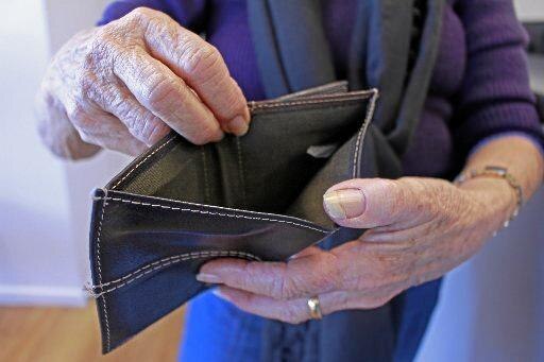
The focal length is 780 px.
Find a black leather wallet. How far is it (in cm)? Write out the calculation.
Position in the image: (222, 204)
Edge pixels: (88, 289), (375, 100)
Span in the image = sqrt((375 - 88)^2 + (289 - 100)^2) = 344 px
True span ≈ 13.0 cm
Depth = focal length * true span / span in the image = 780 * 13.0 / 344 = 29.5 cm
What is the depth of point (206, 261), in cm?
31.2
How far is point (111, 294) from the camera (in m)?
0.28
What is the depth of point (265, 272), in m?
0.31
